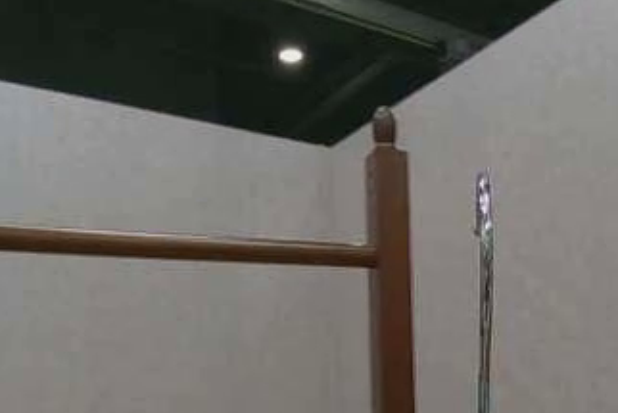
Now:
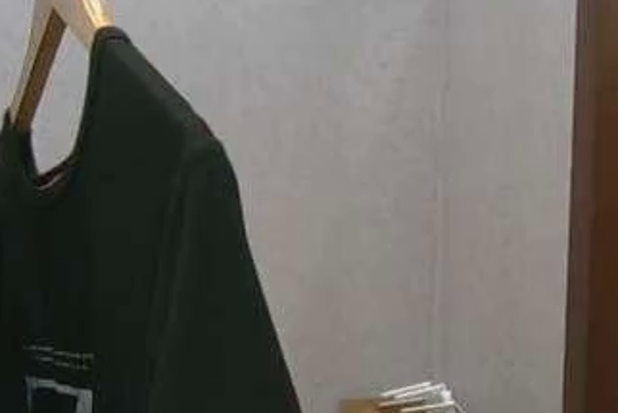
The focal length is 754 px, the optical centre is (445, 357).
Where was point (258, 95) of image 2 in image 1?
hidden
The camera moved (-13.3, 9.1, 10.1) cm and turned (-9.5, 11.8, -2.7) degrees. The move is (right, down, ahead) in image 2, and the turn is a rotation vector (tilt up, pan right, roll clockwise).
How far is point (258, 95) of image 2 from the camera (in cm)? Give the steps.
Same point in image 1: hidden, so can't triangulate
Depth ≈ 215.7 cm
